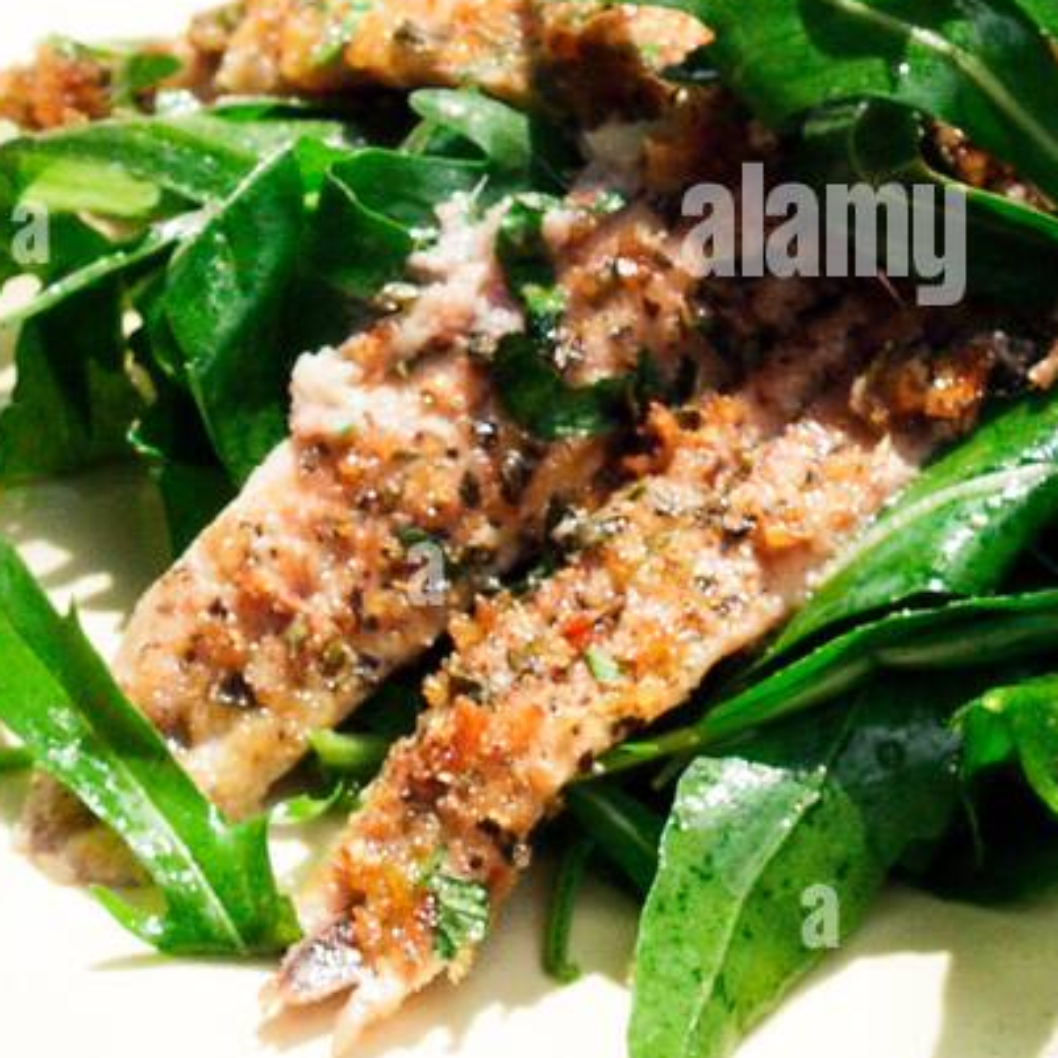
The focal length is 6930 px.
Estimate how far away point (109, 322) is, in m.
0.49
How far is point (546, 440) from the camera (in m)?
0.48
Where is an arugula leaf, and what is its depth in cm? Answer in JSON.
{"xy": [827, 3], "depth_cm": 46.8}
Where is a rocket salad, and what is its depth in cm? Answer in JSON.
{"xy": [893, 414], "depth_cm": 47.2}
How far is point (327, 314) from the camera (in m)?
0.48
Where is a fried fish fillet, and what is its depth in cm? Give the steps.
Pixel: (625, 638)
Edge pixels: (272, 1011), (917, 317)
Size in pixels = sqrt((917 - 272)^2 + (1011 - 317)^2) = 947 px
Physical size ≈ 6.3 cm
Distance from the camera = focal length * physical size / size in pixels = 6930 * 6.3 / 947 = 46.1 cm
